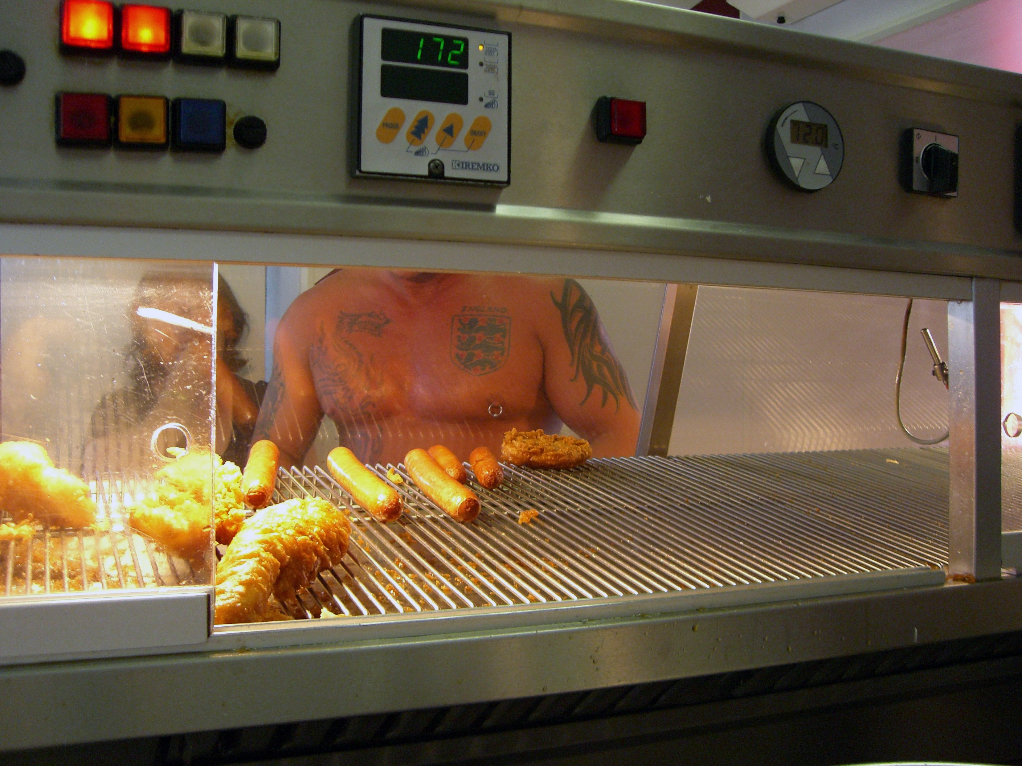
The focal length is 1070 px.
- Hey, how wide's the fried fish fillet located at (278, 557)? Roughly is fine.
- around 7 centimetres
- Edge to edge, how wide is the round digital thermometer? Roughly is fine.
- around 6 centimetres
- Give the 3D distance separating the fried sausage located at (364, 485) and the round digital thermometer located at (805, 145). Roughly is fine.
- around 55 centimetres
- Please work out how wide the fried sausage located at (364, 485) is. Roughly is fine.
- around 3 centimetres
